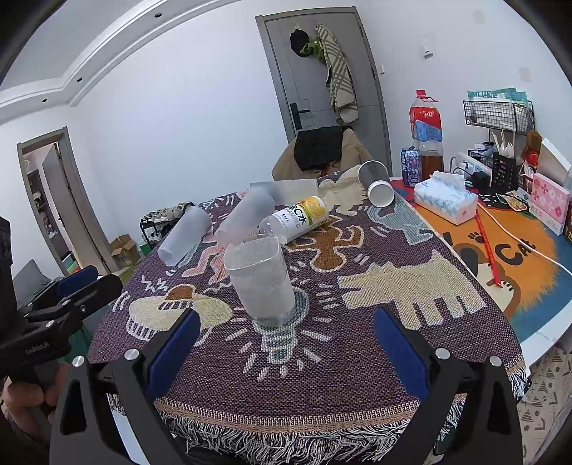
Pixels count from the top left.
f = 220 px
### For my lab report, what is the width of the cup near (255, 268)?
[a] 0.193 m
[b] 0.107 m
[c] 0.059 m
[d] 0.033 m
[c]

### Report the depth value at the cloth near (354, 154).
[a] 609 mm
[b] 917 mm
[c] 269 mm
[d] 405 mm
[b]

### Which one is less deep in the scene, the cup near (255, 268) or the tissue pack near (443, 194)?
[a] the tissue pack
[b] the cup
[b]

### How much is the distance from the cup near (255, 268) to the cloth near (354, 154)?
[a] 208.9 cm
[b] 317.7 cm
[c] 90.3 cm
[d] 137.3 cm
[c]

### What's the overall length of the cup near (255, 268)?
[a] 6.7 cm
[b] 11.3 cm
[b]

